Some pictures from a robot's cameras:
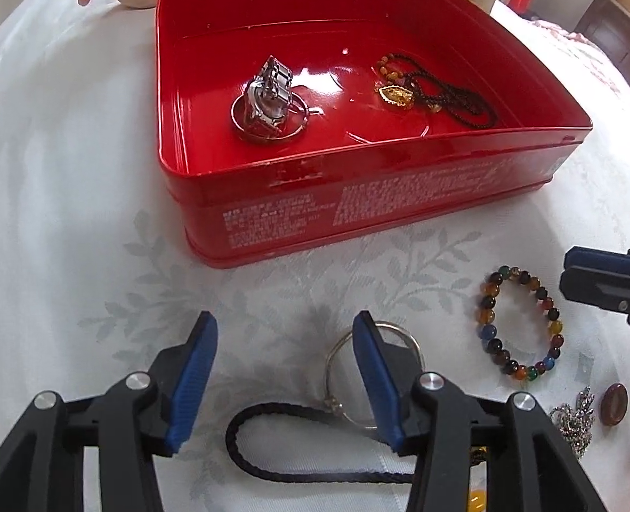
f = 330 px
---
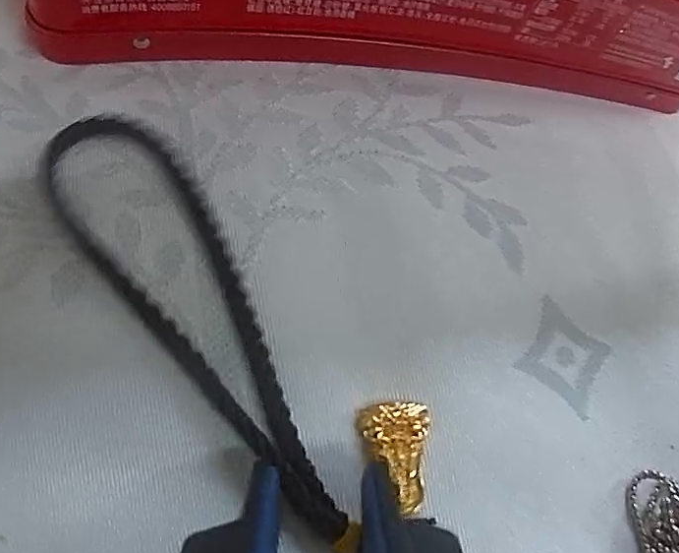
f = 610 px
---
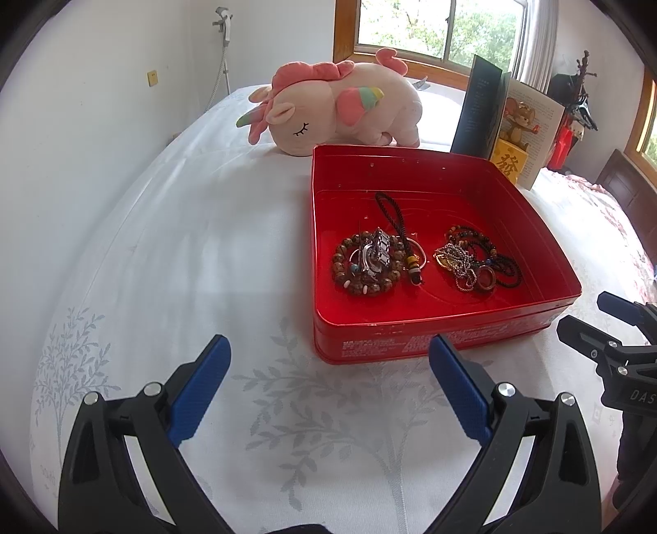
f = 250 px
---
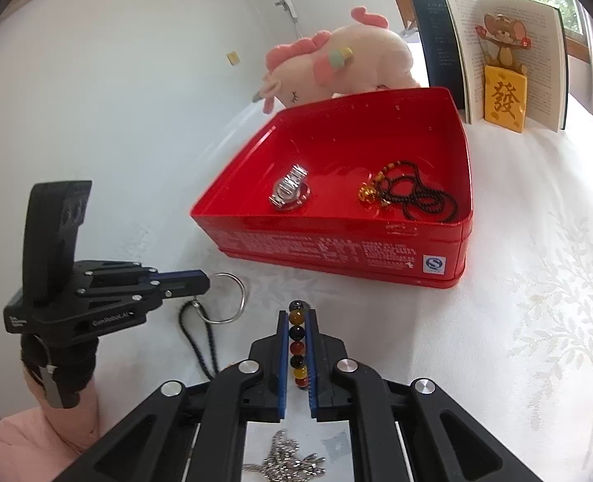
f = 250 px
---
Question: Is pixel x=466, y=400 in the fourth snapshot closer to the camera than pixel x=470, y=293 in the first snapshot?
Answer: Yes

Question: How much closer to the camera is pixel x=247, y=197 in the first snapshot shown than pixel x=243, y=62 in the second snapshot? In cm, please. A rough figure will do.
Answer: 7 centimeters

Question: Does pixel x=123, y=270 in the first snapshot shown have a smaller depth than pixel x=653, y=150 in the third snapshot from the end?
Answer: Yes

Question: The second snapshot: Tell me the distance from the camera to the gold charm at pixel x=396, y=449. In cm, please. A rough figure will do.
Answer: 13 centimeters

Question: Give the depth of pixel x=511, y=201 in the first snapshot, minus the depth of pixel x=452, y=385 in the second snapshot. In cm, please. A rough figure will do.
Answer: 5 centimeters

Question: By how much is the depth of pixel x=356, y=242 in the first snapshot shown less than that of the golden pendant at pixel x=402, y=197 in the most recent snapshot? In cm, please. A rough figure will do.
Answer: 6 centimeters

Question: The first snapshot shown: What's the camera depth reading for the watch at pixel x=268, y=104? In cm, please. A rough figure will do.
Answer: 17 centimeters

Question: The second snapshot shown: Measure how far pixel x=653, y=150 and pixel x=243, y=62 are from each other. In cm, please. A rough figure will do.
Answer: 15 centimeters

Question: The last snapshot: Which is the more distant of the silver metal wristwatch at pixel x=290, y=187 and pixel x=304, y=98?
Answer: Pixel x=304, y=98

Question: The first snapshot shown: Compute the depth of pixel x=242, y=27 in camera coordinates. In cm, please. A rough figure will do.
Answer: 24 centimeters

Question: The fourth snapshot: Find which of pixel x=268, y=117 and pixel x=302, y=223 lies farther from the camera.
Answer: Pixel x=268, y=117

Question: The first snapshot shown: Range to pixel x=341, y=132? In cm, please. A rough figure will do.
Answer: 19 centimeters

